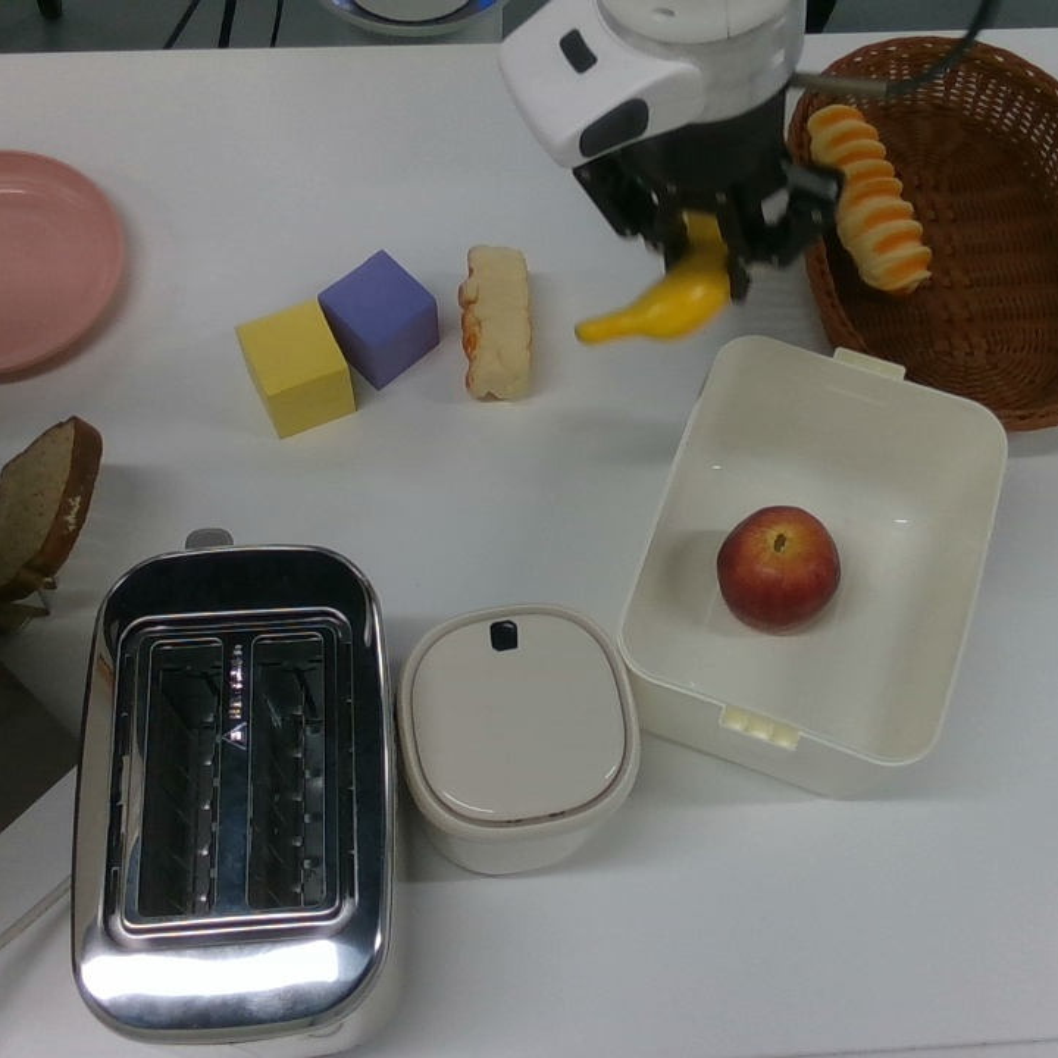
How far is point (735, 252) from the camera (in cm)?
69.1
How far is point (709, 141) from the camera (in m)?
0.584
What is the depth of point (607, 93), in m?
0.538
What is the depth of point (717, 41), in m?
0.521
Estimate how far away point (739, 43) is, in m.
0.523
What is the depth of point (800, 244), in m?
0.668
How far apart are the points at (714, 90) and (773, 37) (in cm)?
3.1
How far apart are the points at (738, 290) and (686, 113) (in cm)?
18.2
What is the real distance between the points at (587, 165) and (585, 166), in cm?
0.1
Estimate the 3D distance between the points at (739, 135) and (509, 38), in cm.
11.1
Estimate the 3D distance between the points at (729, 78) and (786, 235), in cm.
13.9
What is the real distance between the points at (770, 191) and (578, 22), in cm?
14.1
